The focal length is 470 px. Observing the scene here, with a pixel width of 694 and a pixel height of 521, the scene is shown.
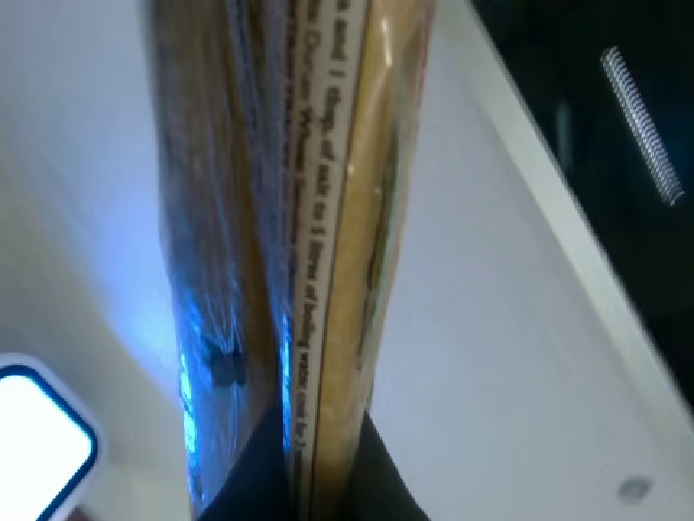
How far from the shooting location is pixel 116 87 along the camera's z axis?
0.255 meters

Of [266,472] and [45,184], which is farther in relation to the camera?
[45,184]

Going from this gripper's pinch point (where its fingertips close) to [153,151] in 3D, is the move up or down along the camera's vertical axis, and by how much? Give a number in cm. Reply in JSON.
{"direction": "up", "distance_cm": 9.8}

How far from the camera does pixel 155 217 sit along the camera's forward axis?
0.910 ft

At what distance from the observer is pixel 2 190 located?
278 mm

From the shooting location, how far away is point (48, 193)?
0.910 feet

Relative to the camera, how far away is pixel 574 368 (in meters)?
0.296

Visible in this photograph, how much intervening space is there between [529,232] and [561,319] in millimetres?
57

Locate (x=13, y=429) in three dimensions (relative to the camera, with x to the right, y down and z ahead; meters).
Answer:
(-0.176, 0.089, 0.234)

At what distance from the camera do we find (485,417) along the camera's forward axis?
11.90 inches

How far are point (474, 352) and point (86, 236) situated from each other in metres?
0.253

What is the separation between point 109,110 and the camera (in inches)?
10.22

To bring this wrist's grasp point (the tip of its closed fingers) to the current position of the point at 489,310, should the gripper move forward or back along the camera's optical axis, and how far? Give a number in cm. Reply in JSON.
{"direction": "forward", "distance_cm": 19.0}

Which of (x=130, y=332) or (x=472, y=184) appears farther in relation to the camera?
(x=130, y=332)

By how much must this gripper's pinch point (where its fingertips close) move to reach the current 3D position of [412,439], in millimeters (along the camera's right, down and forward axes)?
(49, 82, 215)

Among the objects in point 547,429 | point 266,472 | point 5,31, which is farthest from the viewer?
point 547,429

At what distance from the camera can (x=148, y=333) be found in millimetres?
305

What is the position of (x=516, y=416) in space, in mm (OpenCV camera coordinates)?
(106, 97, 302)

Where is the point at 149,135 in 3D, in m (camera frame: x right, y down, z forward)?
(-0.114, -0.072, 0.263)

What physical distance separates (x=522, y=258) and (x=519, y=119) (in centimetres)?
7.8

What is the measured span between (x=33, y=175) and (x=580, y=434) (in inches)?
14.84

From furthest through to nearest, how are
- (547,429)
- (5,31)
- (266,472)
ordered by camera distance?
(547,429) → (5,31) → (266,472)

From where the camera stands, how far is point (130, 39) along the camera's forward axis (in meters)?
0.248

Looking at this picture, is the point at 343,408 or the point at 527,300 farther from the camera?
the point at 527,300

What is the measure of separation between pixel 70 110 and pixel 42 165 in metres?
0.040

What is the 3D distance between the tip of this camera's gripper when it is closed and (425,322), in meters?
0.199

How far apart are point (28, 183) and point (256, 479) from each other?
293mm
